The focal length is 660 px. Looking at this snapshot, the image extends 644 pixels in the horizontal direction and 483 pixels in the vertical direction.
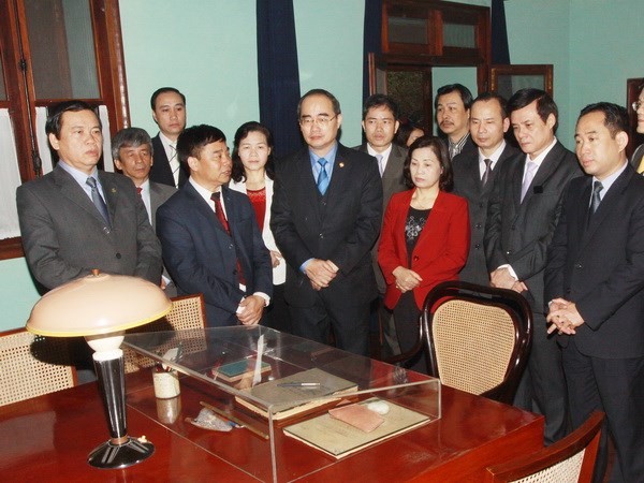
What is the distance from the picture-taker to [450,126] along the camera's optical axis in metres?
4.38

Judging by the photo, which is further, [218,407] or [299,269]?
[299,269]

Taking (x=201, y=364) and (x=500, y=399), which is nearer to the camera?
(x=201, y=364)

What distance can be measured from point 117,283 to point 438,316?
1.41 meters

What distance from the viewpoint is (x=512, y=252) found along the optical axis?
314cm

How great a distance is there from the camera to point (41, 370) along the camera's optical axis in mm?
2451

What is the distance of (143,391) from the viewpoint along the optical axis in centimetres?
218

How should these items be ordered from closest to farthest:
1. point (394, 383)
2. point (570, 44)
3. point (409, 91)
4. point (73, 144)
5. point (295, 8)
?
point (394, 383), point (73, 144), point (295, 8), point (409, 91), point (570, 44)

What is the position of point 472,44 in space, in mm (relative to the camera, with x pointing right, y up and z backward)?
(1560, 2038, -6812)

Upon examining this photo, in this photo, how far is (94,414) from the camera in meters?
2.03

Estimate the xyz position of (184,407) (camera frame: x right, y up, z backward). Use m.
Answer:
(-0.42, -0.51, -2.01)

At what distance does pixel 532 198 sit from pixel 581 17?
570 centimetres

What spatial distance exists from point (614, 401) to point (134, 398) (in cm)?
182

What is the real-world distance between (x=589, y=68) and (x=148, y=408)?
7.29 m

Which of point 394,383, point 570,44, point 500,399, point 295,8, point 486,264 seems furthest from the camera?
point 570,44

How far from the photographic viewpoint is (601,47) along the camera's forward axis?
7.64 metres

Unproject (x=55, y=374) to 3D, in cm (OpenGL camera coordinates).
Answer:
(-100, -50, -248)

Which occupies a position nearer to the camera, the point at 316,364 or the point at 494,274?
the point at 316,364

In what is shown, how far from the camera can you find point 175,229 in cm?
314

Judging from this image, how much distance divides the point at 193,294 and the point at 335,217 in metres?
0.97

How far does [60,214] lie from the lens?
282 cm

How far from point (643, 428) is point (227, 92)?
3508 mm

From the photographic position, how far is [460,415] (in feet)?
6.04
